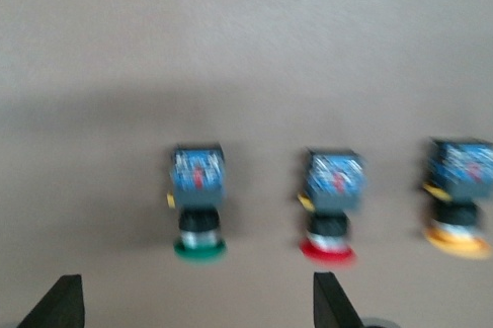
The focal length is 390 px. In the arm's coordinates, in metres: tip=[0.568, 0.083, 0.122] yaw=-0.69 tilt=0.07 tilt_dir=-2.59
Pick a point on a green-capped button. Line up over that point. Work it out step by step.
Green-capped button: at (198, 197)
Going straight down, the gripper lands at: (209, 202)
Offset right in the picture: about -0.007 m
Offset up in the picture: about 0.003 m
Picture right, in the arm's axes = (cos(yaw), sin(yaw)) = (cos(-0.69), sin(-0.69)) = (0.771, -0.637)
Picture up, in the arm's axes = (-sin(yaw), cos(yaw)) = (0.637, 0.771)
Move = offset right * picture right + offset up * picture up = -0.007 * (0.771, -0.637) + 0.003 * (0.637, 0.771) = (-0.003, 0.007) m
Target = tip + move = (0.568, 0.083) + (-0.003, 0.007) = (0.565, 0.090) m
Distance to move = sqrt((-0.003)^2 + 0.007^2) = 0.008 m
Lined up before the move (within 0.02 m)? 0.008 < 0.02, so yes
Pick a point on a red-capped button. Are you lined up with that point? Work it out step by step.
Red-capped button: at (330, 197)
Going straight down, the gripper lands at: (209, 202)
Offset right in the picture: about 0.080 m
Offset up in the picture: about 0.002 m
Picture right, in the arm's axes = (cos(yaw), sin(yaw)) = (cos(-0.69), sin(-0.69)) = (0.771, -0.637)
Picture up, in the arm's axes = (-sin(yaw), cos(yaw)) = (0.637, 0.771)
Move = offset right * picture right + offset up * picture up = 0.080 * (0.771, -0.637) + 0.002 * (0.637, 0.771) = (0.063, -0.049) m
Target = tip + move = (0.568, 0.083) + (0.063, -0.049) = (0.631, 0.034) m
Distance to move = sqrt(0.063^2 + (-0.049)^2) = 0.080 m
Lined up (within 0.02 m)? 0.080 >= 0.02, so no
